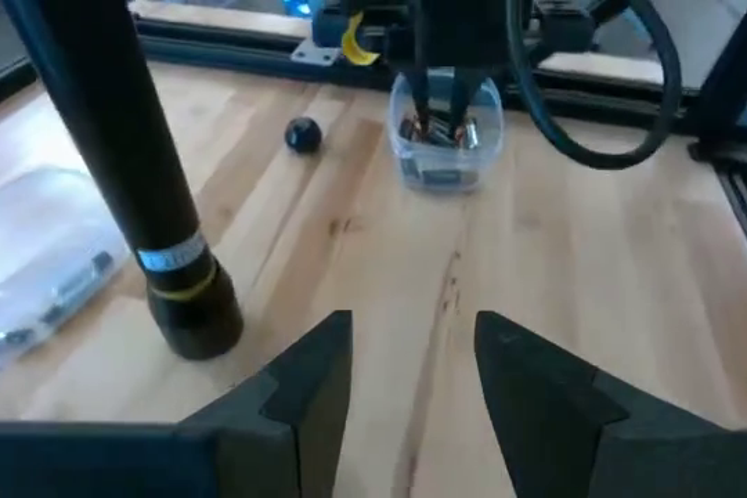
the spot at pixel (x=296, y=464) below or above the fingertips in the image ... Below.
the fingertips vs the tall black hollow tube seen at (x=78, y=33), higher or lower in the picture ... Lower.
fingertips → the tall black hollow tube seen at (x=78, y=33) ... 0.142 m.
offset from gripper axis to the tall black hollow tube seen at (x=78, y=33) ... Left: 0.105 m, up: 0.073 m.
